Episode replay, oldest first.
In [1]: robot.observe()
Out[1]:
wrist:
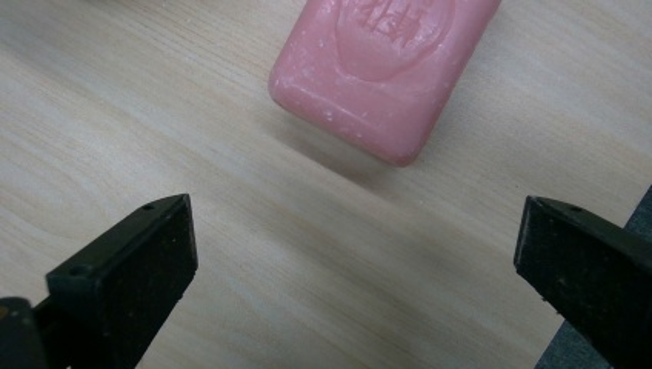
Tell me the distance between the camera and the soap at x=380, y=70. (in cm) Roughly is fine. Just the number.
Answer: 10
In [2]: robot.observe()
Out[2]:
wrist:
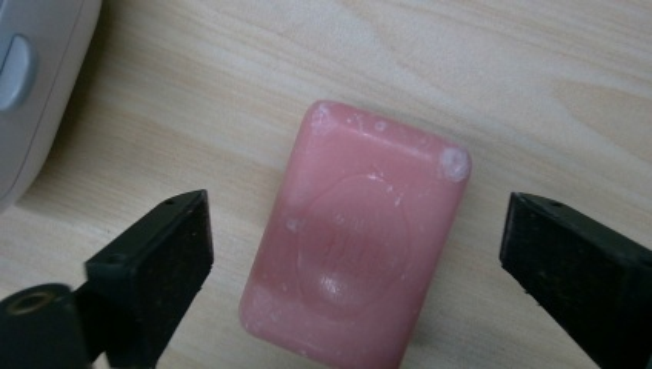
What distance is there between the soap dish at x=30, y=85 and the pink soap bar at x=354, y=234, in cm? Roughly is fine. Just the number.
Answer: 10
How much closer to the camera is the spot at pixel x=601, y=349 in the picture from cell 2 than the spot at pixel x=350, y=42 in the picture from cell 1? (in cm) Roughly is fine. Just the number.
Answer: 4
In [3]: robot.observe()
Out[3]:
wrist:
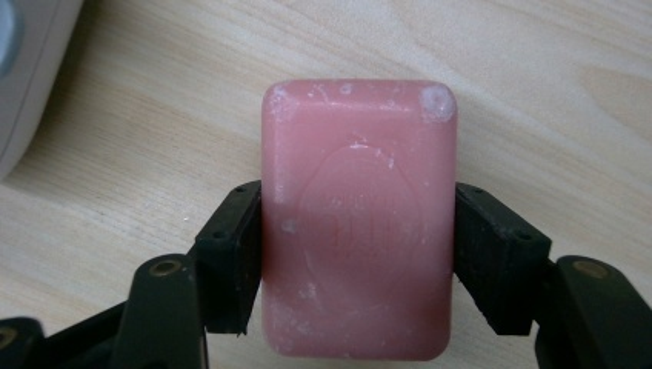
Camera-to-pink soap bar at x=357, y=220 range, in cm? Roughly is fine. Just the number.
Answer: 8
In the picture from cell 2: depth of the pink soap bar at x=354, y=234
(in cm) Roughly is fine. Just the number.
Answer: 10
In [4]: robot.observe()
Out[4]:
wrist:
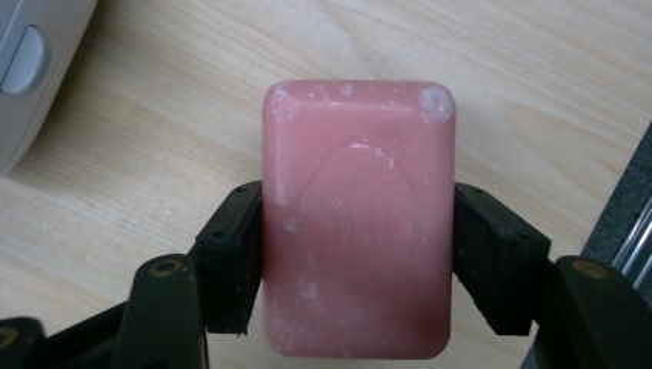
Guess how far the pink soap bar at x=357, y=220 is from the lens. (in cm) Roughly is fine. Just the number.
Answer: 8
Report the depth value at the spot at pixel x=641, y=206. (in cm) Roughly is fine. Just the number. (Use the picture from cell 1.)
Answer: 12
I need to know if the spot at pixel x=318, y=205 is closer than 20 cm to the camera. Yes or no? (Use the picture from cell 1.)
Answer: yes
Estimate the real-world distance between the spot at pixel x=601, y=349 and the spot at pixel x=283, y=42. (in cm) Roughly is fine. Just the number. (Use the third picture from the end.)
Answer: 13
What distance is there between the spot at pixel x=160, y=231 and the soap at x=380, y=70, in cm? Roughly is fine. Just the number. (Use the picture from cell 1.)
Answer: 7
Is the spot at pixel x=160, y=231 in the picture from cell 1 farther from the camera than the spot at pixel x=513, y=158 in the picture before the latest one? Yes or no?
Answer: no
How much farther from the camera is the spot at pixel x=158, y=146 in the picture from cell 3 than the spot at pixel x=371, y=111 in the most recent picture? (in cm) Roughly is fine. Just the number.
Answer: 4
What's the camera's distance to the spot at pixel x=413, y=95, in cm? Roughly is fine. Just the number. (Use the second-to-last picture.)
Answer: 8
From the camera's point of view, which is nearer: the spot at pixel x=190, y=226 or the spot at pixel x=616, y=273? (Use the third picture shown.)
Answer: spot at pixel x=616, y=273
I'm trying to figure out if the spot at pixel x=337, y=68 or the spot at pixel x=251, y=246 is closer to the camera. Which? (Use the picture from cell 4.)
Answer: spot at pixel x=251, y=246
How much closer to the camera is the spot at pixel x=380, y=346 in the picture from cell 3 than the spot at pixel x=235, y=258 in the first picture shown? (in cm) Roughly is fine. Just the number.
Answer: 5
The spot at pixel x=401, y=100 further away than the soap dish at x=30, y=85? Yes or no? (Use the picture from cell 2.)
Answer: yes
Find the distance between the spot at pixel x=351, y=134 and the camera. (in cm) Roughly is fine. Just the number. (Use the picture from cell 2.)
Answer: 10
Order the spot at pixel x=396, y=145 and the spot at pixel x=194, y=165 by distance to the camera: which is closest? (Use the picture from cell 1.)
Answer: spot at pixel x=396, y=145
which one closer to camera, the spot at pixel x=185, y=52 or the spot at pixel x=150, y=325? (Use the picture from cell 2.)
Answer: spot at pixel x=150, y=325
